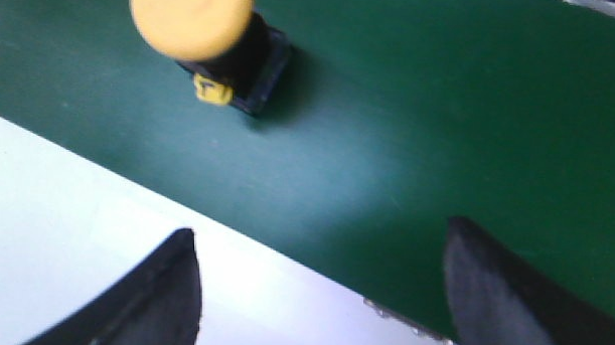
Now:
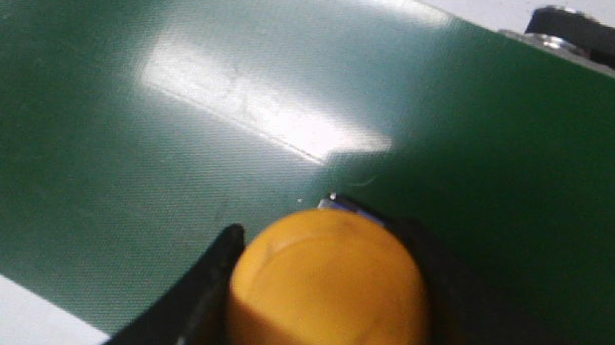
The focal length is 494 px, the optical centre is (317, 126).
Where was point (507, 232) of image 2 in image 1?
[468, 100]
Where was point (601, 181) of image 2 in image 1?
[533, 61]
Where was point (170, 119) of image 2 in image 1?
hidden
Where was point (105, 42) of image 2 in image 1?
out of view
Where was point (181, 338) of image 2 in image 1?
on the gripper
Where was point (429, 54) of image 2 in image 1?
out of view
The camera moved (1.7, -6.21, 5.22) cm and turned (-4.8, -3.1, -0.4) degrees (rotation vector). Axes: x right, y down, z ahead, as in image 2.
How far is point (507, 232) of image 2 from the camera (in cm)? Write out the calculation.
In image 1: (468, 100)
Lens distortion: small
With the camera's turn undone = (468, 100) rotated by (4.8, 3.1, 0.4) degrees = (499, 59)
Parallax in y = 59 - 232 = -173 px
Pixels from centre = 59 - 126 = -67 px
Depth = (focal length * move down - pixels from centre * move ahead) / parallax = (494 * (-6.21) - (-67) * 5.22) / (-173) = (-3067.74 - (-349.74)) / (-173) = -2718 / (-173) = 15.7 cm
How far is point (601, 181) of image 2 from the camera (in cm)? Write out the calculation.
In image 1: (533, 61)
Lens distortion: small
With the camera's turn undone = (533, 61) rotated by (4.8, 3.1, 0.4) degrees = (570, 18)
Parallax in y = 18 - 181 = -163 px
Pixels from centre = 18 - 126 = -108 px
Depth = (focal length * move down - pixels from centre * move ahead) / parallax = (494 * (-6.21) - (-108) * 5.22) / (-163) = (-3067.74 - (-563.76)) / (-163) = -2503.98 / (-163) = 15.4 cm
